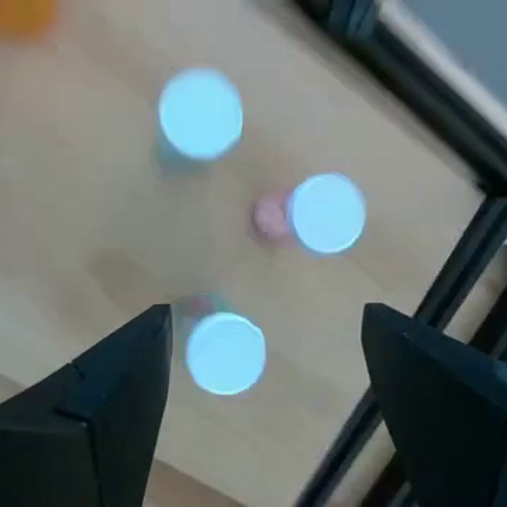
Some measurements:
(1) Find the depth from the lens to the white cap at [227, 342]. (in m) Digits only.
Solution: 0.140
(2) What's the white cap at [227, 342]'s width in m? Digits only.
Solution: 0.024
